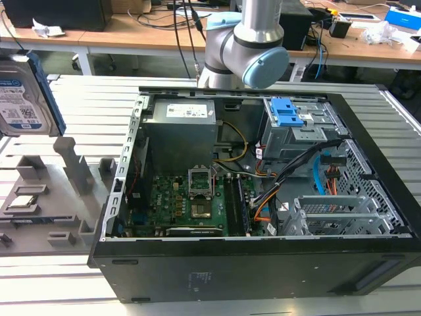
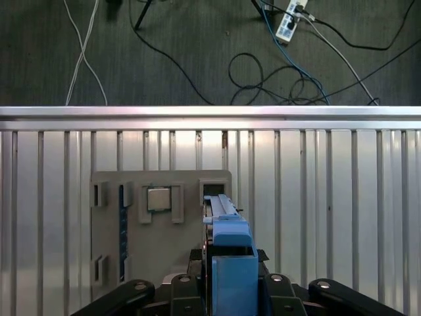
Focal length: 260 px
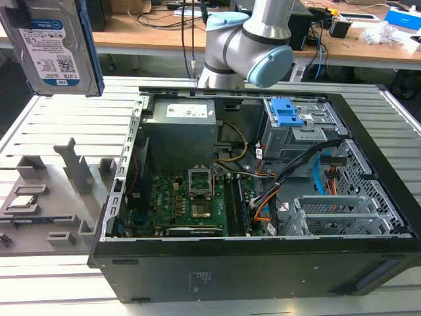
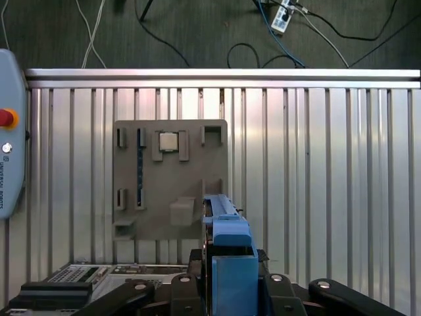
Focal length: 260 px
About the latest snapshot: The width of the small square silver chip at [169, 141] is 1.3 inches.
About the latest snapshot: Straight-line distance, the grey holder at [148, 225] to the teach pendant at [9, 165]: 10.2 inches.
